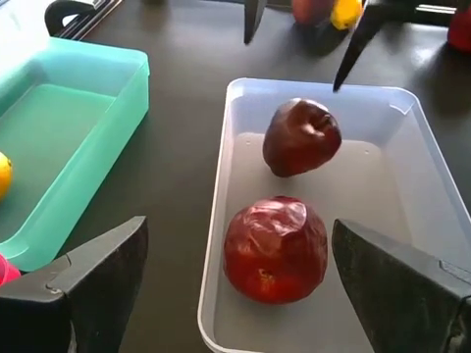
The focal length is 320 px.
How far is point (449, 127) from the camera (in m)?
0.367
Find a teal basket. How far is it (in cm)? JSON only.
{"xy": [44, 102], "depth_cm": 39.7}
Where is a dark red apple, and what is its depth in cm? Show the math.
Location: (276, 239)
Opposite edges: (275, 197), (275, 303)
Size in the image = 303 - 197 = 106 px
Actual size ≈ 7.0 cm
Depth = focal length × actual size / size in the image = 320 × 7.0 / 106 = 21.1 cm
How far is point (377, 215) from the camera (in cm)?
29.1
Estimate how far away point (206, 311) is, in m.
0.233
